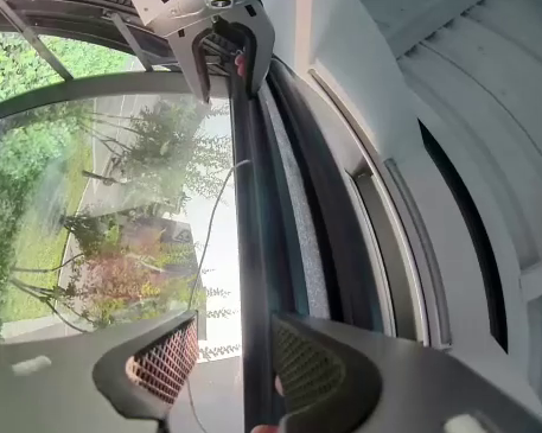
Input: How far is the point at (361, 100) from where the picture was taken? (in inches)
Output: Roughly 18.9 in
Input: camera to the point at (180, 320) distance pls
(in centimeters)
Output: Roughly 7.5 cm
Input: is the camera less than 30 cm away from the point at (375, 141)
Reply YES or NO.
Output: NO
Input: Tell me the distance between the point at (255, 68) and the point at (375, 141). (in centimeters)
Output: Roughly 63.1 cm
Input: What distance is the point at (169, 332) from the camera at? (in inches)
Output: Roughly 2.4 in
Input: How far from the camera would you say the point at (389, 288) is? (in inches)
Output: Roughly 23.7 in
